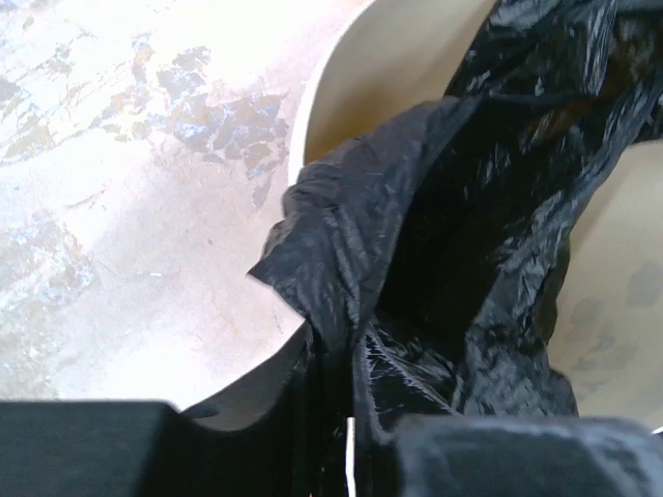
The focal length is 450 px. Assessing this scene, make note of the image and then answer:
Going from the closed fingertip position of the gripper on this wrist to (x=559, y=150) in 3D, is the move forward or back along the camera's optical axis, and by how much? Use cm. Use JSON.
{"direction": "forward", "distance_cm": 6.6}

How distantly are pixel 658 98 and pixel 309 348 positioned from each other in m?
0.208

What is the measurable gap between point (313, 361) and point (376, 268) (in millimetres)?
30

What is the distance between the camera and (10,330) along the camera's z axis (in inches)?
14.82

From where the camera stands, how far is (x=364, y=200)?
0.128 meters

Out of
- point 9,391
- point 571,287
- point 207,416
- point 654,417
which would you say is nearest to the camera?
point 207,416

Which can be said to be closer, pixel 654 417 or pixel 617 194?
pixel 654 417

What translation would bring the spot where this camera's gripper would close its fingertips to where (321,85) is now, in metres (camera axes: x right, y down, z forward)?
(-0.007, -0.095, 0.041)

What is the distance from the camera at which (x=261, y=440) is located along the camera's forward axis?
7.3cm

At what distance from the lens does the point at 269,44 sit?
1.496 feet

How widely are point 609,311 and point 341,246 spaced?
244 mm

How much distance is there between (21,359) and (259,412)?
0.385 metres

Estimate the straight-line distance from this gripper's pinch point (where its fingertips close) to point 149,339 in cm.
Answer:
29.1

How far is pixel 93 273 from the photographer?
1.289ft

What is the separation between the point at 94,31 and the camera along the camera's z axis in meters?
0.436

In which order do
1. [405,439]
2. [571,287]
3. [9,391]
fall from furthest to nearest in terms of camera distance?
[9,391], [571,287], [405,439]

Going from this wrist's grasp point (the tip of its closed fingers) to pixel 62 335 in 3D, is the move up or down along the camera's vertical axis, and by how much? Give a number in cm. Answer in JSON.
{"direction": "down", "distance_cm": 4.6}

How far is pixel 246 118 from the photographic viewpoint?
17.22 inches

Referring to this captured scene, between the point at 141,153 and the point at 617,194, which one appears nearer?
the point at 617,194

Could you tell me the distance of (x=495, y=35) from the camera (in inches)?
8.32

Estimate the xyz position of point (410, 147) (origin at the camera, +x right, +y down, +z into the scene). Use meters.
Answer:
(0.025, -0.031, 0.137)

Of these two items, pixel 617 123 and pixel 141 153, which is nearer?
pixel 617 123

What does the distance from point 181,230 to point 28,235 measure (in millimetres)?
124

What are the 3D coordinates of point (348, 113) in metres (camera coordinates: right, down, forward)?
(0.009, -0.067, 0.223)

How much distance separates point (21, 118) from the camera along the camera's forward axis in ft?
1.348

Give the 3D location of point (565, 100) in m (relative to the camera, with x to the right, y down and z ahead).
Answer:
(0.114, -0.072, 0.209)

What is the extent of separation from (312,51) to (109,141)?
0.215m
